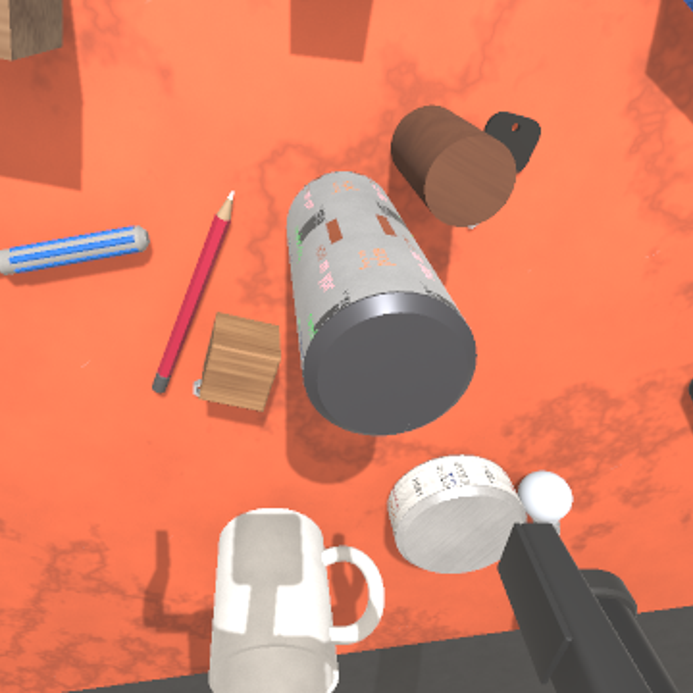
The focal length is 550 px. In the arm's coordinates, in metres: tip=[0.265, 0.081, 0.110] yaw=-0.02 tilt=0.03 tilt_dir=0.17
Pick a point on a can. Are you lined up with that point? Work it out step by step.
Can: pixel (372, 312)
Spot straight below the gripper: (240, 185)
Offset right in the picture ≈ 0.040 m
Offset up in the picture ≈ 0.004 m
Picture right, in the arm's axes = (cos(yaw), sin(yaw)) = (cos(-0.02), sin(-0.02)) = (1.000, -0.020)
Picture up, in the arm's axes = (-sin(yaw), cos(yaw)) = (0.020, 1.000)
Move = offset right * picture right + offset up * picture up = 0.040 * (1.000, -0.020) + 0.004 * (0.020, 1.000) = (0.040, 0.003) m
New position = tip + move = (0.265, 0.081) + (0.040, 0.003) = (0.305, 0.084) m
Distance to move = sqrt(0.040^2 + 0.003^2) = 0.040 m
Lined up (within 0.02 m)? 0.040 >= 0.02, so no
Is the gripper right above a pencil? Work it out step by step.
Pencil: pixel (193, 295)
Spot straight below the gripper: (240, 185)
Offset right in the picture ≈ -0.025 m
Offset up in the picture ≈ -0.056 m
Picture right, in the arm's axes = (cos(yaw), sin(yaw)) = (cos(-0.02), sin(-0.02)) = (1.000, -0.020)
Picture up, in the arm's axes = (-sin(yaw), cos(yaw)) = (0.020, 1.000)
Move = offset right * picture right + offset up * picture up = -0.025 * (1.000, -0.020) + (-0.056) * (0.020, 1.000) = (-0.026, -0.056) m
New position = tip + move = (0.265, 0.081) + (-0.026, -0.056) = (0.239, 0.025) m
Distance to move = sqrt((-0.026)^2 + (-0.056)^2) = 0.062 m
Lined up (within 0.02 m)? 0.062 >= 0.02, so no
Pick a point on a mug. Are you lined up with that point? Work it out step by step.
Mug: pixel (282, 605)
Spot straight below the gripper: (240, 185)
Offset right in the picture ≈ 0.025 m
Offset up in the picture ≈ -0.228 m
Picture right, in the arm's axes = (cos(yaw), sin(yaw)) = (cos(-0.02), sin(-0.02)) = (1.000, -0.020)
Picture up, in the arm's axes = (-sin(yaw), cos(yaw)) = (0.020, 1.000)
Move = offset right * picture right + offset up * picture up = 0.025 * (1.000, -0.020) + (-0.228) * (0.020, 1.000) = (0.020, -0.229) m
New position = tip + move = (0.265, 0.081) + (0.020, -0.229) = (0.285, -0.148) m
Distance to move = sqrt(0.020^2 + (-0.229)^2) = 0.230 m
Lined up (within 0.02 m)? 0.230 >= 0.02, so no
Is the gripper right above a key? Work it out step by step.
Key: pixel (516, 137)
Spot straight below the gripper: (240, 185)
Offset right in the picture ≈ 0.128 m
Offset up in the picture ≈ 0.026 m
Picture right, in the arm's axes = (cos(yaw), sin(yaw)) = (cos(-0.02), sin(-0.02)) = (1.000, -0.020)
Picture up, in the arm's axes = (-sin(yaw), cos(yaw)) = (0.020, 1.000)
Move = offset right * picture right + offset up * picture up = 0.128 * (1.000, -0.020) + 0.026 * (0.020, 1.000) = (0.129, 0.023) m
New position = tip + move = (0.265, 0.081) + (0.129, 0.023) = (0.394, 0.104) m
Distance to move = sqrt(0.129^2 + 0.023^2) = 0.131 m
Lined up (within 0.02 m)? 0.131 >= 0.02, so no
